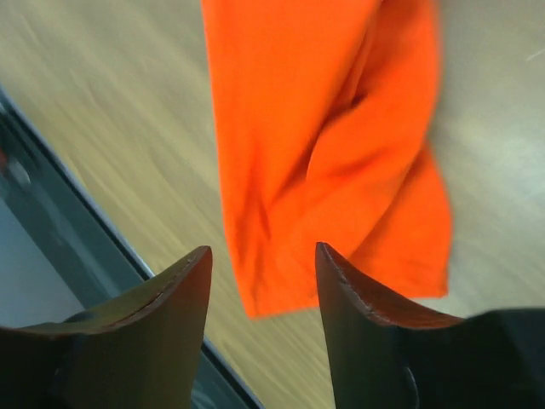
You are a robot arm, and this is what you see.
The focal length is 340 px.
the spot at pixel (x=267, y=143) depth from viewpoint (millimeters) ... 262
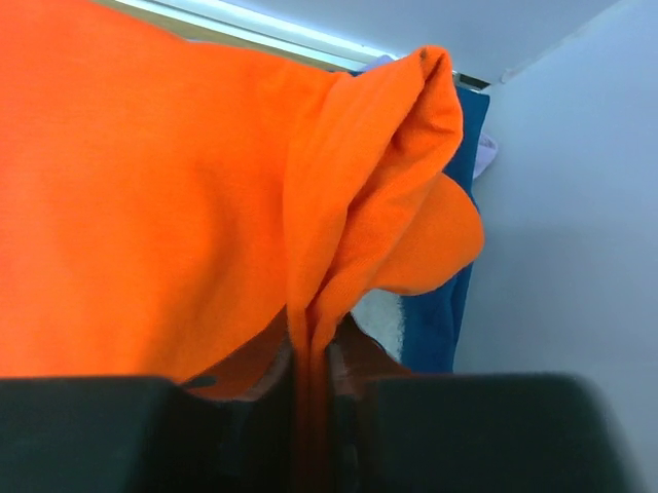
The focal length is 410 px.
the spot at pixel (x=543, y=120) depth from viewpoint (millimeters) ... 215
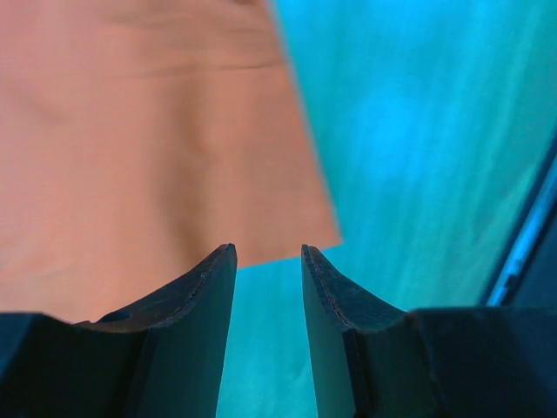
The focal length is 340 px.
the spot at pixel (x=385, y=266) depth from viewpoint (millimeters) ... 215
